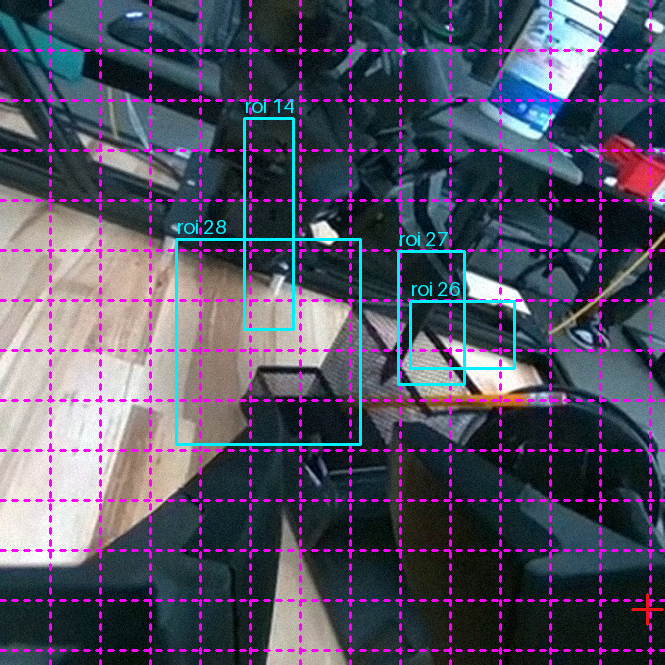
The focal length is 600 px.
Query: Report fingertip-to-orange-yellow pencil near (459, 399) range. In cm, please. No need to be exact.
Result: 26 cm away.
